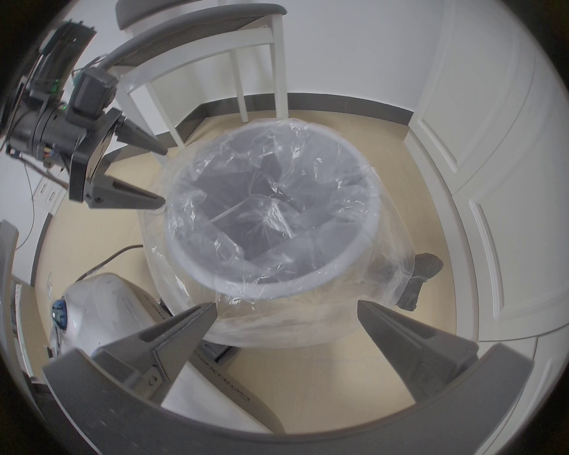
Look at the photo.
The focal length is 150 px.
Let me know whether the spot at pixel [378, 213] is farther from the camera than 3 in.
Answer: Yep
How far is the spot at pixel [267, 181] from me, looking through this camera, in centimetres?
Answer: 23.8 cm
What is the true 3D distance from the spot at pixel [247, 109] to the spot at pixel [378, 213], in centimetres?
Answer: 90.7 cm
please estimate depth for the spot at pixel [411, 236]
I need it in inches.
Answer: 14.2 in
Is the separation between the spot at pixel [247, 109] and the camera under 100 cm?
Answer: Yep
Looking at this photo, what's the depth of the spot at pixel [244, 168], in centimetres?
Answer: 21.5 cm
